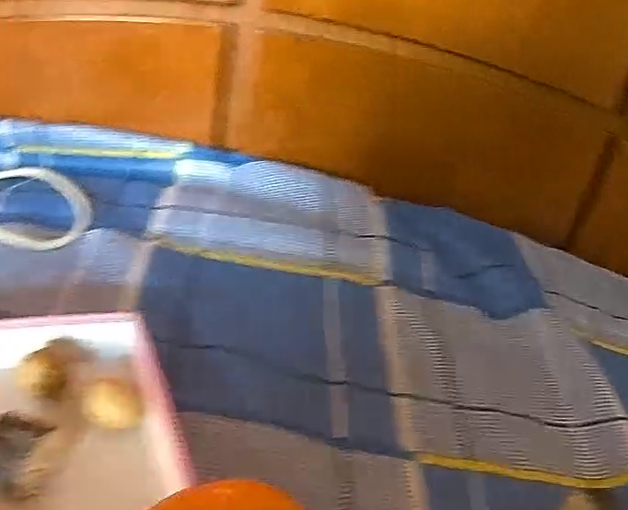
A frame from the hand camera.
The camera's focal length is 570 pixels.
How far apart are point (398, 385) and point (348, 232) in real space, point to point?
A: 34 millimeters B: 93 millimeters C: 56 millimeters D: 154 millimeters
D

How far off is point (348, 232) from whoever took this picture?
A: 207 millimeters B: 455 millimeters C: 999 millimeters
B

If I'm looking through this camera, how far away is point (412, 407)?
A: 323 millimeters B: 696 millimeters C: 70 millimeters D: 150 millimeters
A

How far is point (398, 385) from where the picture was taken?
A: 169 millimeters B: 338 millimeters
B

farther from camera: point (232, 428) or point (259, 345)?
A: point (259, 345) B: point (232, 428)
A

Report the depth value at point (252, 311).
A: 359 millimeters B: 2586 millimeters C: 1339 millimeters D: 693 millimeters
A

Is point (562, 477) less than 600 millimeters away from where the picture was taken?
A: Yes B: No
A

